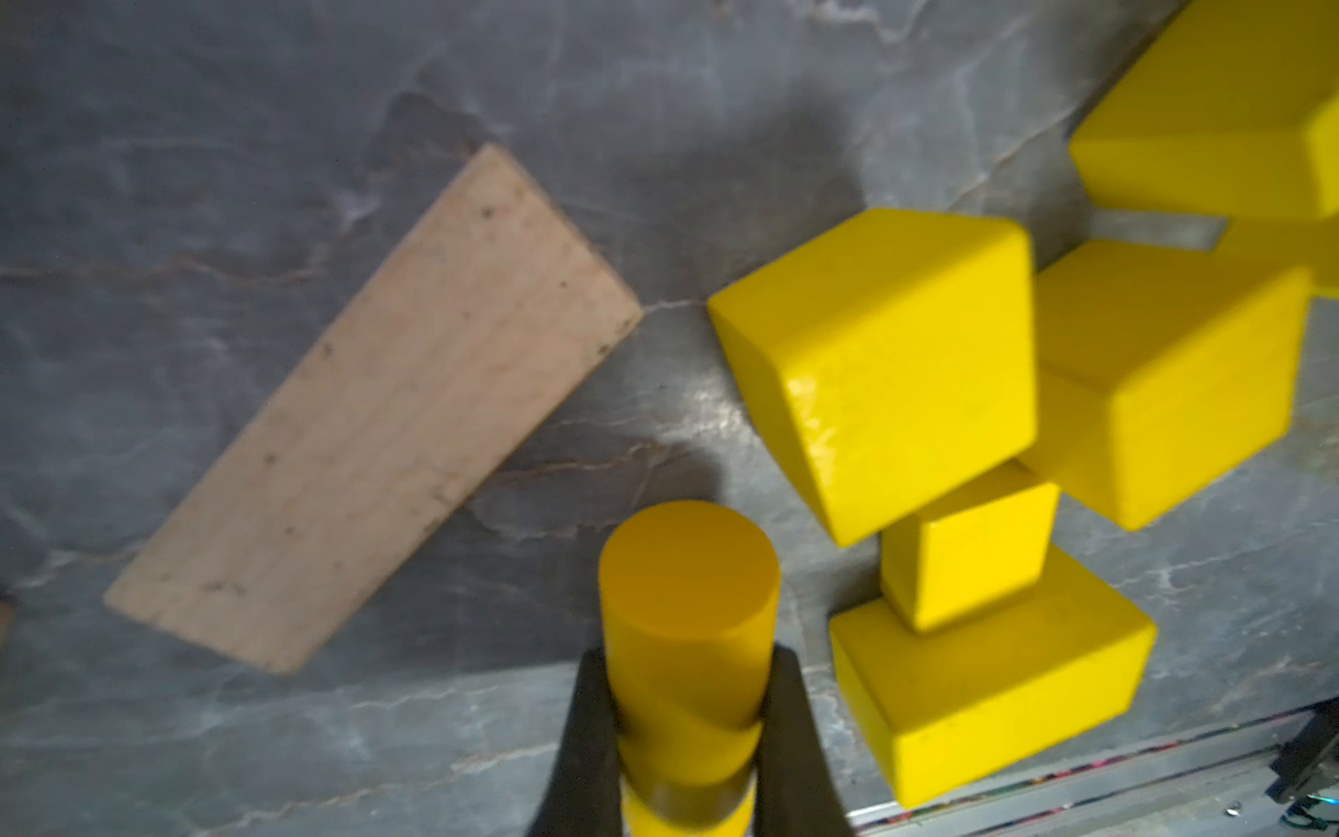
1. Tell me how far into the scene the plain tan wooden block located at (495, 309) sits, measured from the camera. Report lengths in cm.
5.6
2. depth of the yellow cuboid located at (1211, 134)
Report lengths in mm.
61
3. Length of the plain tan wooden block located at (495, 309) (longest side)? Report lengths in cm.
7.6
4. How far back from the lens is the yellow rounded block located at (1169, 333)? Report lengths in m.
0.065
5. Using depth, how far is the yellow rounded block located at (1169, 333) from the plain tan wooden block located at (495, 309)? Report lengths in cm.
9.0
